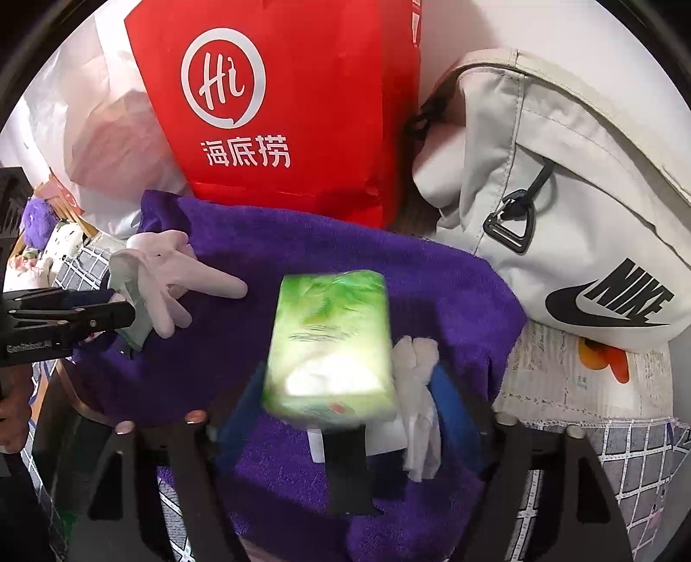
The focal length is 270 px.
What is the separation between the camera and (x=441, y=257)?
0.173 meters

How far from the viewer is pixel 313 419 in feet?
0.307

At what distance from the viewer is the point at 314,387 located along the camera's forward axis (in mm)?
96

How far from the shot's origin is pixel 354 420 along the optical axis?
0.094 meters

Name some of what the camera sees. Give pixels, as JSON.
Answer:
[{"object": "grid-pattern sheet", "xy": [639, 458]}]

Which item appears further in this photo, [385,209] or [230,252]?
[230,252]

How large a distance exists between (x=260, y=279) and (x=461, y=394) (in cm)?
17.9

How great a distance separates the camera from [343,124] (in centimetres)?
13.9

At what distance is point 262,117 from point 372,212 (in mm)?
108

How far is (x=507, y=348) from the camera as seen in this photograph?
0.135 meters

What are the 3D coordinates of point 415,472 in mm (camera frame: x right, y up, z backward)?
(32, -88, -107)

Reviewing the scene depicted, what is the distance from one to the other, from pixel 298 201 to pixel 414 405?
0.172 meters

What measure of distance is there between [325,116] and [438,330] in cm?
15.3

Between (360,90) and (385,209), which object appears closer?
(360,90)

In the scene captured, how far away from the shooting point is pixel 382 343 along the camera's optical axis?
0.350 feet

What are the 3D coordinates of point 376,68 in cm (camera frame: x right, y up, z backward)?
(1.4, 12.1, -10.5)

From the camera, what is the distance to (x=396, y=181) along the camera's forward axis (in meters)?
0.191

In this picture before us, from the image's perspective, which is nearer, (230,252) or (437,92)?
(437,92)
